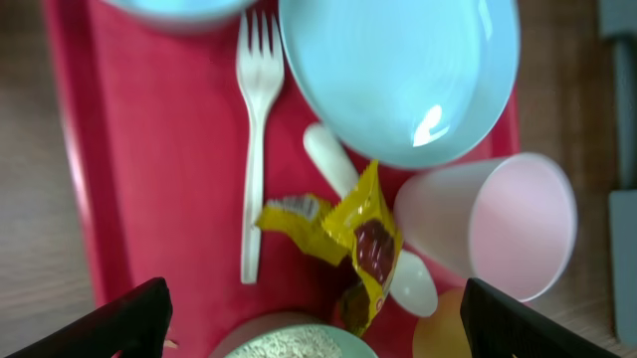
To avoid crossing, the arm entering from the image's right edge should take which object, the fork handle @ (253, 193) or the white spoon @ (412, 288)? the white spoon
Consider two statements: the white spoon @ (412, 288) is to the right of the fork handle @ (253, 193), and the white spoon @ (412, 288) is to the left of the fork handle @ (253, 193). Which statement fails, the first claim or the second claim? the second claim
